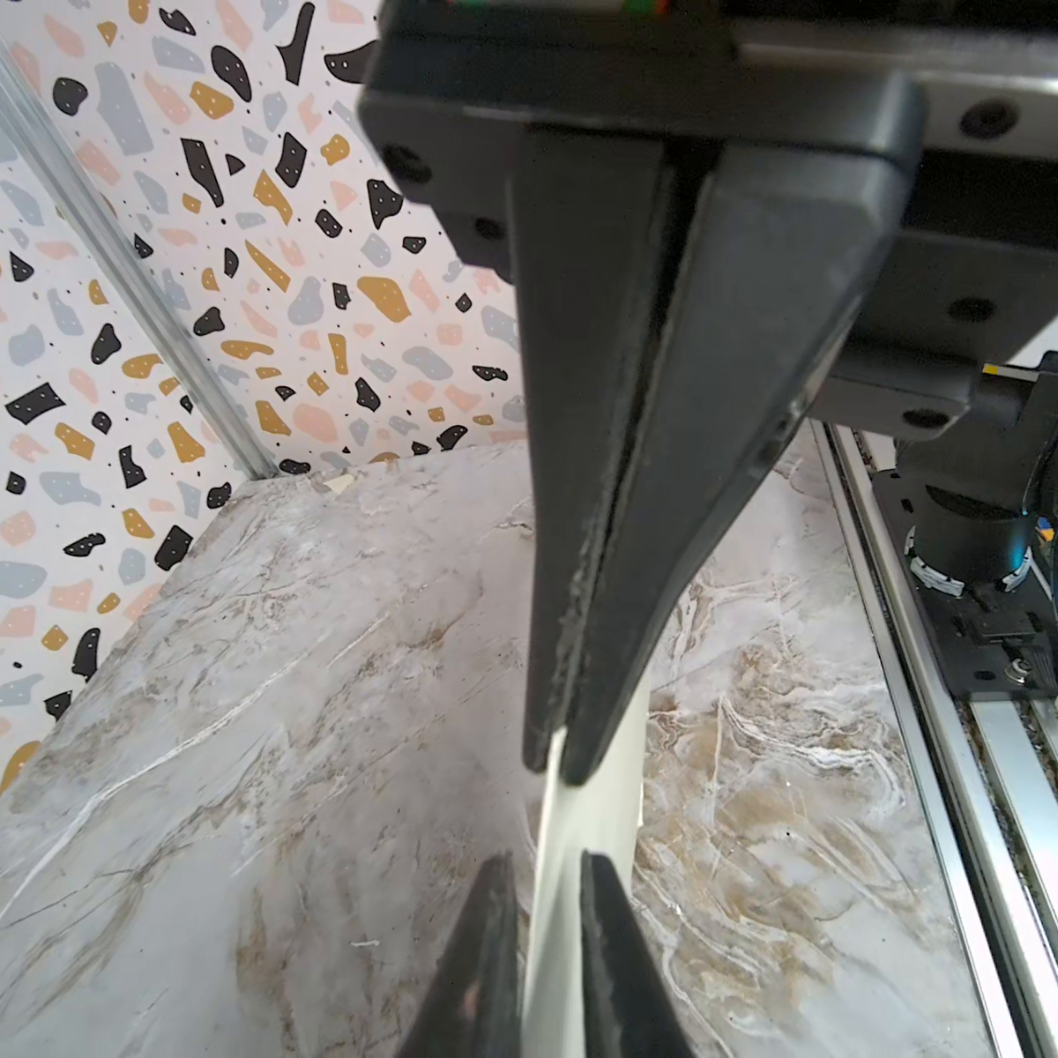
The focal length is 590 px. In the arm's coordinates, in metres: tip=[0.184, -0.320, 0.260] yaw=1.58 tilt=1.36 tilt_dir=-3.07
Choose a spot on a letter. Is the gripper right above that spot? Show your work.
Letter: pixel (590, 816)
Spot straight below the gripper: (543, 901)
Error right in the image ~ 0.009 m
Error up in the image ~ 0.012 m
Image right, in the arm's axes = (cos(yaw), sin(yaw)) = (cos(1.58), sin(1.58)) = (-0.009, 1.000)
Image up, in the arm's axes = (-sin(yaw), cos(yaw)) = (-1.000, -0.009)
Move = error right * image right + error up * image up = 0.009 * (-0.009, 1.000) + 0.012 * (-1.000, -0.009) = (-0.012, 0.009) m
Goal = tip + move = (0.184, -0.320) + (-0.012, 0.009) = (0.172, -0.311) m
Distance to move = sqrt((-0.012)**2 + 0.009**2) = 0.015 m
Lined up (within 0.02 m)? 0.015 < 0.02, so yes
